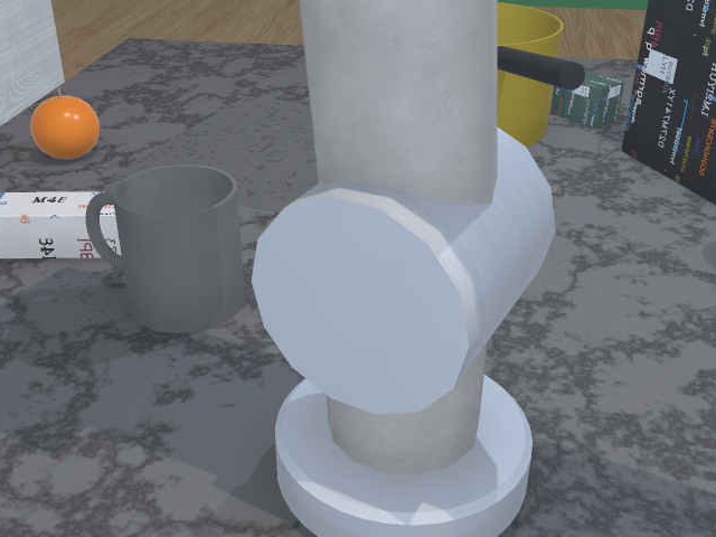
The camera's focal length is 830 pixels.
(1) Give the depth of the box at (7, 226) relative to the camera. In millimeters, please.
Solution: about 659 millimetres
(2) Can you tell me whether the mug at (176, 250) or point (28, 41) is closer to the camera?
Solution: the mug at (176, 250)
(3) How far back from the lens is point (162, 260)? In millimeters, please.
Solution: about 556 millimetres
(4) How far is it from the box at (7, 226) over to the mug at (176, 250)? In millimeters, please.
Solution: about 193 millimetres
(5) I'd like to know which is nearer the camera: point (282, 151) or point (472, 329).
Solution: point (472, 329)
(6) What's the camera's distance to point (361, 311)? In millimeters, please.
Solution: about 356 millimetres
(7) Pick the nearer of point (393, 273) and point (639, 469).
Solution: point (393, 273)
